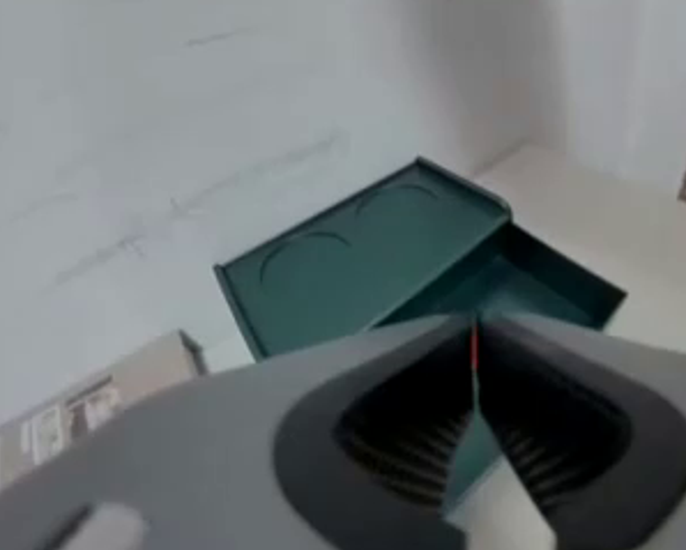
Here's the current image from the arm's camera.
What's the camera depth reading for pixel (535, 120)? around 45.2 centimeters
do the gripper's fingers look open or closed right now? the gripper looks closed, with its fingers meeting at the tips.
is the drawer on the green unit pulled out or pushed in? pulled out
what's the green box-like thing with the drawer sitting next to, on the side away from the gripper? it's next to a whitish wall or panel with faint marks on it.
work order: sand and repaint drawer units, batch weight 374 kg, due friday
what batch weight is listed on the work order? 374 kg
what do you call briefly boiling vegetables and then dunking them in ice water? blanching
